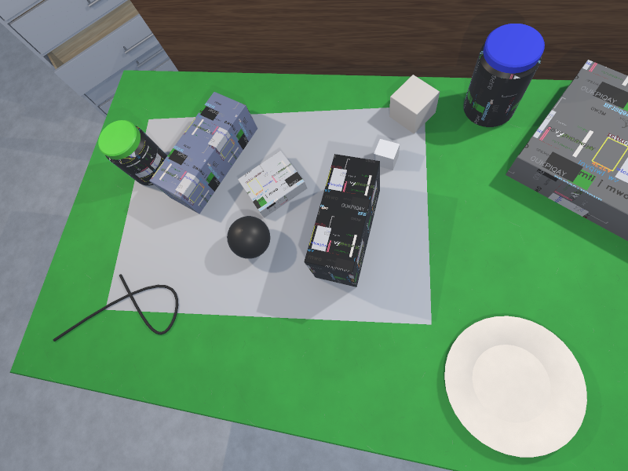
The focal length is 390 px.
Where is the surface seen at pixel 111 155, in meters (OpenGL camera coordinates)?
(-0.317, 0.125, -0.606)

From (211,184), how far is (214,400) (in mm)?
344

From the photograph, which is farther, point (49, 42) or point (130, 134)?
point (49, 42)

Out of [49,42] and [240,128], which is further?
[49,42]

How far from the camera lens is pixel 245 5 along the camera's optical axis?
30.97 inches

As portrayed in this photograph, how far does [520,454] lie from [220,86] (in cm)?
76.0

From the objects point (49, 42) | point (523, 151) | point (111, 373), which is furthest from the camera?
point (49, 42)

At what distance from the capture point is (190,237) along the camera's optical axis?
2.159 ft

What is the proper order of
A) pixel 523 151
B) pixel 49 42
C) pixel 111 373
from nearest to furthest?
pixel 523 151 → pixel 111 373 → pixel 49 42

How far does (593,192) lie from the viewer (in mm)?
518

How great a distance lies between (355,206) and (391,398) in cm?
26.8

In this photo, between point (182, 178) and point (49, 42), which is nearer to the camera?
point (182, 178)

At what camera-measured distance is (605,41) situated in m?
0.73

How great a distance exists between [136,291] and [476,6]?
78.1cm

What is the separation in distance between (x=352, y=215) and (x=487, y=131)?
29.5cm

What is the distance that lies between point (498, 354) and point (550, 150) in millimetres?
295

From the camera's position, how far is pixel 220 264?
24.92 inches

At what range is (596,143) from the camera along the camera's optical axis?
0.54 meters

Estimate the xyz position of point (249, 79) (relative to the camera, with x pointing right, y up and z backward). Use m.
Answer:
(-0.125, 0.301, -0.747)

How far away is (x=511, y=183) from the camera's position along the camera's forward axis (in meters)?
0.60

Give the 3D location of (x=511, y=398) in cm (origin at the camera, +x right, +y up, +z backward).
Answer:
(25.7, -21.2, -50.3)

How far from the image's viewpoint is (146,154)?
637mm

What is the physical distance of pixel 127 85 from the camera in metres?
0.79
